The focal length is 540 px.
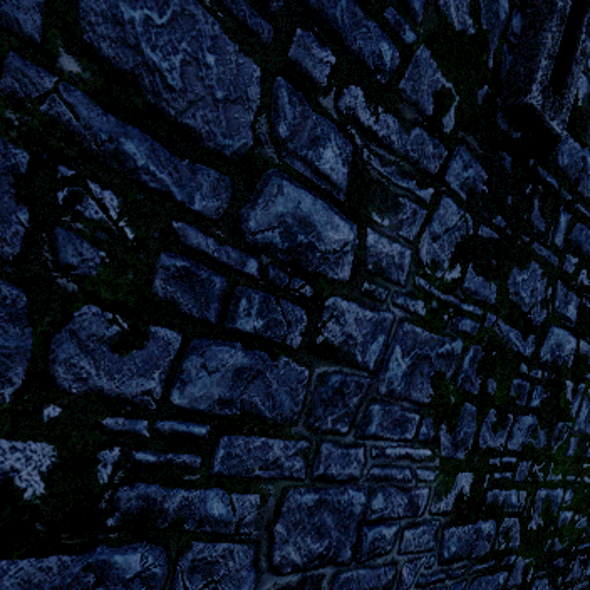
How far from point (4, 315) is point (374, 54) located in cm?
231

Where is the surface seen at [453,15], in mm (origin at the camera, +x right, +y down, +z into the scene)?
(1010, -1757, 3415)

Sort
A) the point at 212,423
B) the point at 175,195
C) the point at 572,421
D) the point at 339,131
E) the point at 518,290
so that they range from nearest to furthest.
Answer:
the point at 175,195
the point at 212,423
the point at 339,131
the point at 518,290
the point at 572,421

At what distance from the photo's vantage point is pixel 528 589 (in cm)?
567

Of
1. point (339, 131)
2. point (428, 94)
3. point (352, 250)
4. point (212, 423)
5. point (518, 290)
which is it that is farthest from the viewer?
point (518, 290)

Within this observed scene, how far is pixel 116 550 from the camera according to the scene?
2.51 m

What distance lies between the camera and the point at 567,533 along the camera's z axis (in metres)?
6.14

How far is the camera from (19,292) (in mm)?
2106

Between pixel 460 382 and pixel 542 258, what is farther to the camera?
pixel 542 258

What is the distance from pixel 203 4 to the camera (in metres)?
2.39

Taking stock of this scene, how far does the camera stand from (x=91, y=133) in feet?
7.17

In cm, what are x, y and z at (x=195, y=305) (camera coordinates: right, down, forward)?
(-47, 6, 258)

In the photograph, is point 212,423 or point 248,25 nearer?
point 248,25

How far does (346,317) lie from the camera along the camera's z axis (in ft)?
10.6

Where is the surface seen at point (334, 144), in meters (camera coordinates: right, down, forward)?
(0.22, -0.81, 2.97)

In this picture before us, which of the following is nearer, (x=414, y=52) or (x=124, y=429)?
(x=124, y=429)

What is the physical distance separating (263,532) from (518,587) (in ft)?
13.0

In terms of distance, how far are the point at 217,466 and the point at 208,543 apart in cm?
43

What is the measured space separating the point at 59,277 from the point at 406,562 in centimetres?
338

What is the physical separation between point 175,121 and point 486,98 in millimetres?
2415

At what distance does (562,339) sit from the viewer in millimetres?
5181

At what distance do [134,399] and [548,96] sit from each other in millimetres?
3655

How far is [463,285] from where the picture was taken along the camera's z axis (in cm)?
395
